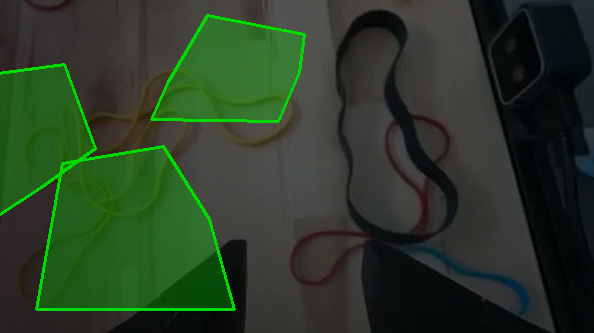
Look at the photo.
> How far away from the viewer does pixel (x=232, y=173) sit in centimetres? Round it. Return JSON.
{"answer_cm": 28}
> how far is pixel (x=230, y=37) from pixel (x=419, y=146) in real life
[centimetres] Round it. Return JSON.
{"answer_cm": 15}
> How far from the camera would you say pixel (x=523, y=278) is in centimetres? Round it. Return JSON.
{"answer_cm": 26}
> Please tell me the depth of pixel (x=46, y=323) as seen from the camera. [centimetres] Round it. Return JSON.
{"answer_cm": 25}
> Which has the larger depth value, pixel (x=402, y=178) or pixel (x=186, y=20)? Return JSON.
{"answer": "pixel (x=186, y=20)"}
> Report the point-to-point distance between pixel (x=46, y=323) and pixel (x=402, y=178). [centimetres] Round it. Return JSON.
{"answer_cm": 23}
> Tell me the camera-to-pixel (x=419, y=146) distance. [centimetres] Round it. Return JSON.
{"answer_cm": 27}
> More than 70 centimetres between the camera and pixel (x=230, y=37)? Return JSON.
{"answer": false}
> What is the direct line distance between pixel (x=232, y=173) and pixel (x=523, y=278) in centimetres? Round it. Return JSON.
{"answer_cm": 18}
